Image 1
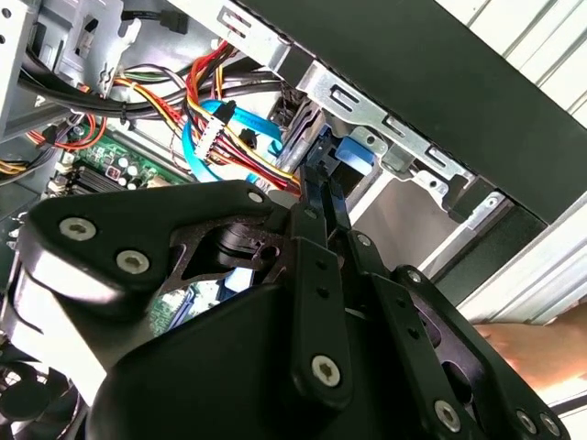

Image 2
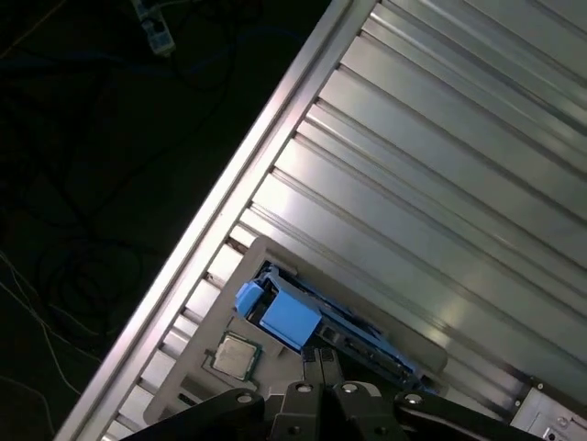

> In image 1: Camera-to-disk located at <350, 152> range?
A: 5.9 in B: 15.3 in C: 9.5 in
A: 5.9 in
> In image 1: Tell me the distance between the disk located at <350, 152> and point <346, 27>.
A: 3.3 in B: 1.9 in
B: 1.9 in
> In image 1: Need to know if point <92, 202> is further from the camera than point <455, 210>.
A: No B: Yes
A: No
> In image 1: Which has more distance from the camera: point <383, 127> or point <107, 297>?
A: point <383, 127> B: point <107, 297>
A: point <383, 127>
